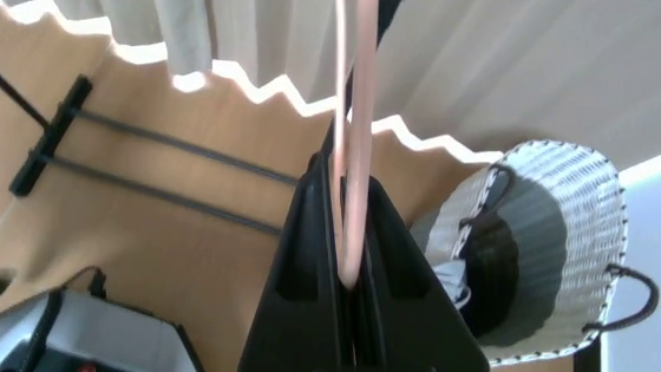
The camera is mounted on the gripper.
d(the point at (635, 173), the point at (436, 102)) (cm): 62.1
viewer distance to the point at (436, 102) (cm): 110.1
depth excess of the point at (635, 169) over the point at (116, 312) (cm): 44.1
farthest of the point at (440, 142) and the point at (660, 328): point at (440, 142)
